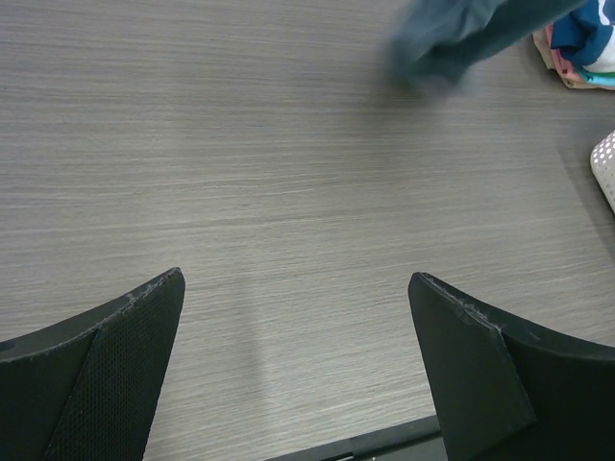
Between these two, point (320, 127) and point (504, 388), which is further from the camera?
point (320, 127)

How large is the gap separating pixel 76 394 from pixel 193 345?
0.28m

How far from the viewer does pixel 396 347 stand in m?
0.40

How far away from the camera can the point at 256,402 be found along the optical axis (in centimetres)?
34.2

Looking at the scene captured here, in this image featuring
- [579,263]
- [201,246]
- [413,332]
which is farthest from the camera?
[579,263]

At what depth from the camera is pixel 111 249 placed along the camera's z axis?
35.7 centimetres

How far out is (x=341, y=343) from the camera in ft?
1.25

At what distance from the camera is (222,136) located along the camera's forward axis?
0.43 meters

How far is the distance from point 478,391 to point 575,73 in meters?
0.73

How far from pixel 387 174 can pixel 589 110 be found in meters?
0.44

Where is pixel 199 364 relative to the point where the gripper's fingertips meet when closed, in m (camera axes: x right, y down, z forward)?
(-0.096, 0.102, 0.192)

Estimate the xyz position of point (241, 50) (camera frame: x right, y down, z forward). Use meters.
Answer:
(-0.087, -0.237, 0.488)

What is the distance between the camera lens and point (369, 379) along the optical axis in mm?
377

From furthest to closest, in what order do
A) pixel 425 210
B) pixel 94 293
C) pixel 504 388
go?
1. pixel 425 210
2. pixel 94 293
3. pixel 504 388

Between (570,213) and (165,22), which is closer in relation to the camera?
(165,22)

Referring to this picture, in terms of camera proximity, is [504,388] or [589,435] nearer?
[589,435]

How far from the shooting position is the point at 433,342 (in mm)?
123

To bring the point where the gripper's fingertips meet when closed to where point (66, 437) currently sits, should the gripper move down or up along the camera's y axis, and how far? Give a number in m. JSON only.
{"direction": "down", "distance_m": 0.023}

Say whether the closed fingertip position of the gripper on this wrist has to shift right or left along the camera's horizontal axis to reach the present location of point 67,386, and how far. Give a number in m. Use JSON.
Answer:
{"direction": "left", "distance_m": 0.045}

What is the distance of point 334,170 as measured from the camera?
458 millimetres

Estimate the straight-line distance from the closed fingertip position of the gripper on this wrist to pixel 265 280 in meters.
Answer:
0.24

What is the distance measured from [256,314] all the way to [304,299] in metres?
0.05

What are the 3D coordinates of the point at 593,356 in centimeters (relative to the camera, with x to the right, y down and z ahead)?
(4.8, 2.1, 6.3)

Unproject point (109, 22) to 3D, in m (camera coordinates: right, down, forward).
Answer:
(-0.241, -0.254, 0.451)

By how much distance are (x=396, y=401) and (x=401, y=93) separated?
40.5cm

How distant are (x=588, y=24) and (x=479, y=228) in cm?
38.7

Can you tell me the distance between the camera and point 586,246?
524mm
